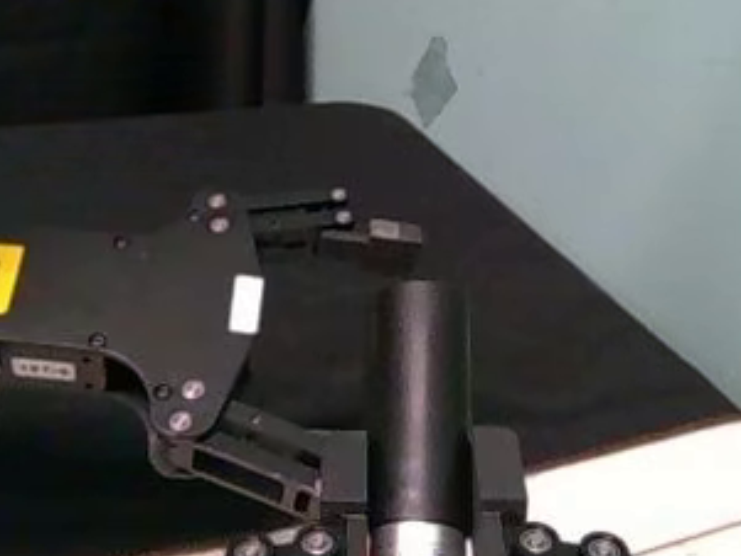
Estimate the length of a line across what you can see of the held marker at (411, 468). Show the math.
Actual span: about 1.6 cm
Endpoints: (369, 468), (468, 469)
Span in pixels = sqrt((468 - 369)^2 + (469 - 468)^2) = 99 px
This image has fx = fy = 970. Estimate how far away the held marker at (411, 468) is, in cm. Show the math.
Distance from the camera = focal length * actual span / span in pixels = 970 * 1.6 / 99 = 15.7 cm
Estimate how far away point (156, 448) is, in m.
0.268
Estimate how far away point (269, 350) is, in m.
0.485
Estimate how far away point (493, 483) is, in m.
0.155
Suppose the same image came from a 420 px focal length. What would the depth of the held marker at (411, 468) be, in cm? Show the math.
Distance from the camera = focal length * actual span / span in pixels = 420 * 1.6 / 99 = 6.8 cm
